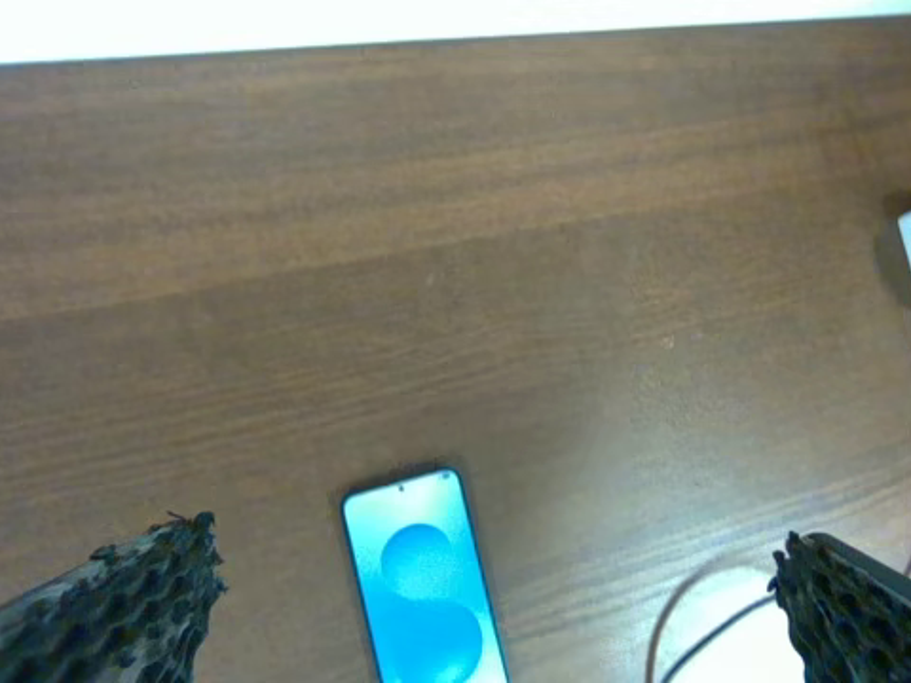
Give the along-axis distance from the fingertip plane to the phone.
18.9 centimeters
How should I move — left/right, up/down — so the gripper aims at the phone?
4.8 centimeters left / 24.1 centimeters down
